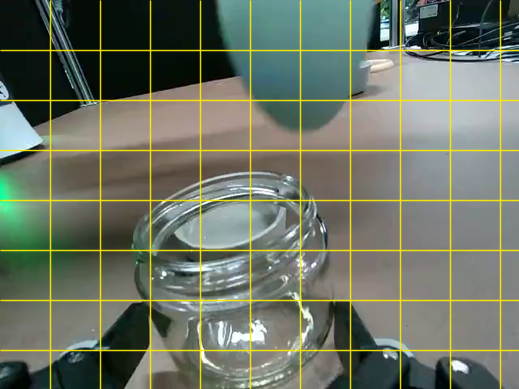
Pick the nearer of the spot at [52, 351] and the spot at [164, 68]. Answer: the spot at [52, 351]
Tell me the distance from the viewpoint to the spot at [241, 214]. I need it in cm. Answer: about 15.2 centimetres
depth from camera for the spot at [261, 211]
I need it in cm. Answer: about 15.0 centimetres
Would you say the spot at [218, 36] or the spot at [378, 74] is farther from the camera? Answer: the spot at [218, 36]
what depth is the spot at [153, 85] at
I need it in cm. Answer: about 118.8 centimetres
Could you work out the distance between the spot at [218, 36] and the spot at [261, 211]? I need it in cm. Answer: about 111.7 centimetres
